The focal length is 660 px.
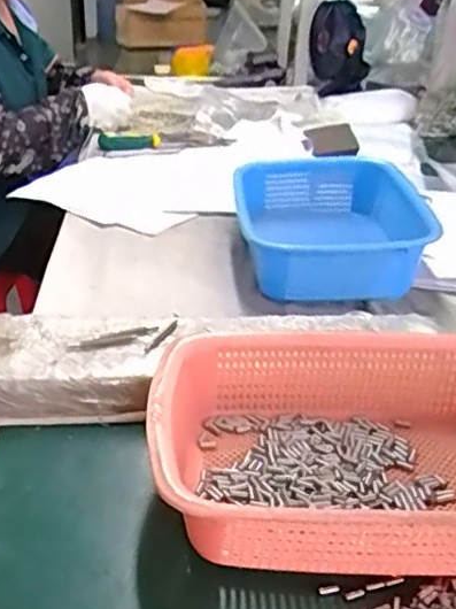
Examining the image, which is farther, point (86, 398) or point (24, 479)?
point (86, 398)

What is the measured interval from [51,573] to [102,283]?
423 millimetres

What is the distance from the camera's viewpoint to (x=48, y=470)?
48.1 cm

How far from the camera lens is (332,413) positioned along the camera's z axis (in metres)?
0.557

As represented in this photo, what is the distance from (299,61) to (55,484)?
4.631 feet

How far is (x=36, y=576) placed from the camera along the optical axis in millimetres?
385

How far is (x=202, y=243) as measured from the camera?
0.885m

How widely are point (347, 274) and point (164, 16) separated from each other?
1.801m

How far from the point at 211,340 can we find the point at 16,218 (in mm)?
837

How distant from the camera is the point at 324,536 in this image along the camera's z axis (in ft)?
1.229

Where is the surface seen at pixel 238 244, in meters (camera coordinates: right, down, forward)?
(0.010, -0.066, 0.871)

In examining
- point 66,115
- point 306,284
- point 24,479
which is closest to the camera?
point 24,479

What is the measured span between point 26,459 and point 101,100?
91.1 centimetres

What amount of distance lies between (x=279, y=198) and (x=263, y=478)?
1.787ft

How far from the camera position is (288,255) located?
0.706 meters

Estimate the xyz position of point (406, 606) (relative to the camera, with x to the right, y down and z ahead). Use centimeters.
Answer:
(11.0, 18.5, 38.7)

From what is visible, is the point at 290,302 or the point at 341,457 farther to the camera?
the point at 290,302

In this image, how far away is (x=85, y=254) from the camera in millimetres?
829

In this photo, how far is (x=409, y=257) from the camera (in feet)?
2.446

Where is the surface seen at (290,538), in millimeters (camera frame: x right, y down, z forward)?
(37, 138, 376)

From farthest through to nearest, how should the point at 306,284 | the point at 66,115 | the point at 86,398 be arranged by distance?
the point at 66,115, the point at 306,284, the point at 86,398

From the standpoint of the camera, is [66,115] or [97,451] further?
[66,115]

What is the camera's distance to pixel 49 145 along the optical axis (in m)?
1.237
